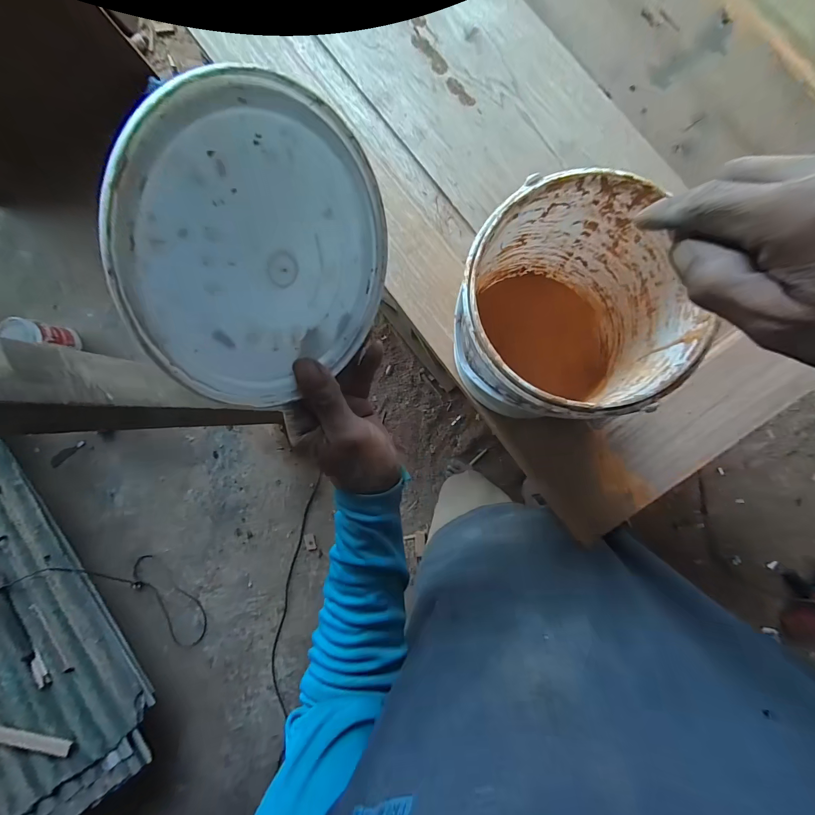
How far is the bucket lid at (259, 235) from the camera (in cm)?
21.6
